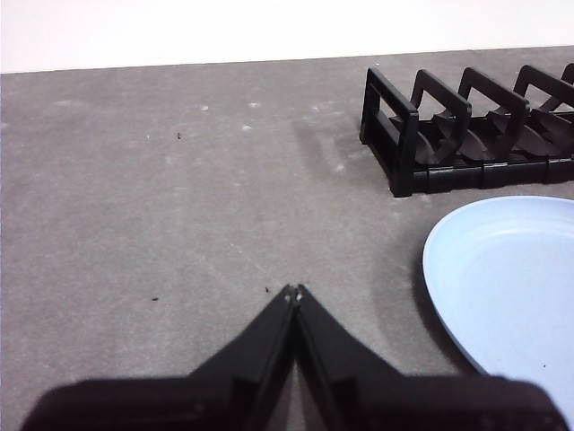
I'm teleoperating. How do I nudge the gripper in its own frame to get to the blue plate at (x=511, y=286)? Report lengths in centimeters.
right 14.2, down 6.5, forward 12.0

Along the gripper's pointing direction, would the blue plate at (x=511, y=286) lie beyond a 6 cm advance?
Yes.

